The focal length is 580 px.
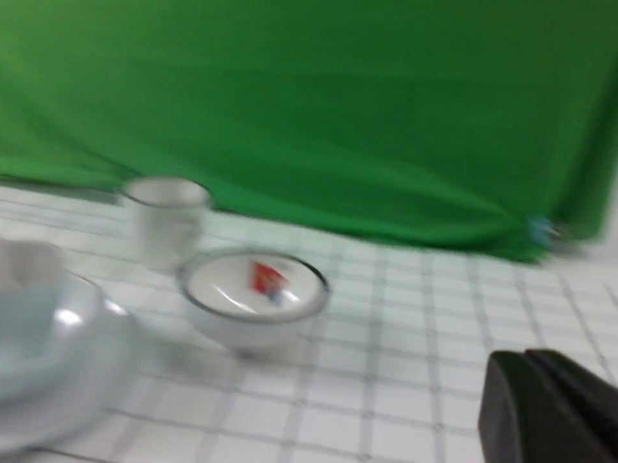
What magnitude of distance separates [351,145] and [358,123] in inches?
0.99

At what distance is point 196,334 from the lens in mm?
455

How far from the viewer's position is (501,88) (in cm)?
59.7

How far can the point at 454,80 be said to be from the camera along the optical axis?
0.602 metres

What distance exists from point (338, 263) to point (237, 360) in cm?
19.4

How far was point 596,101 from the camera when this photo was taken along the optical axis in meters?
0.590

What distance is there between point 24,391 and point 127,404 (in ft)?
0.207

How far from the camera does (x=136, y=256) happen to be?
0.548 metres

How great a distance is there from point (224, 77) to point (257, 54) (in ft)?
0.147

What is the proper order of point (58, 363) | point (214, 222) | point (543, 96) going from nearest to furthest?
1. point (58, 363)
2. point (543, 96)
3. point (214, 222)

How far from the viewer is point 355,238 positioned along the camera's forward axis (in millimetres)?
657

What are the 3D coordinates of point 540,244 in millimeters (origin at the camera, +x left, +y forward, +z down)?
(-257, 649, 14)

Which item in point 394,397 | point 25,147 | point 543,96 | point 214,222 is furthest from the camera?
point 25,147

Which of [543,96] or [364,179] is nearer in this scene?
[543,96]

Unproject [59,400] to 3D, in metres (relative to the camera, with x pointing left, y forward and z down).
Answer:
(0.153, 0.360, 0.104)

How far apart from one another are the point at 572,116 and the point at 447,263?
0.641 ft

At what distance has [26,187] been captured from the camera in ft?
2.226

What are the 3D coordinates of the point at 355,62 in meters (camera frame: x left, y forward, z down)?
(-0.049, 0.612, -0.177)

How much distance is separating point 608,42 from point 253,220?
0.405 meters

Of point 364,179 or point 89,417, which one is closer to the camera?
point 89,417

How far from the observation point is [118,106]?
0.672 metres

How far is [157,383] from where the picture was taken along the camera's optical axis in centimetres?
39.8

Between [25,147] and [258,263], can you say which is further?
[25,147]
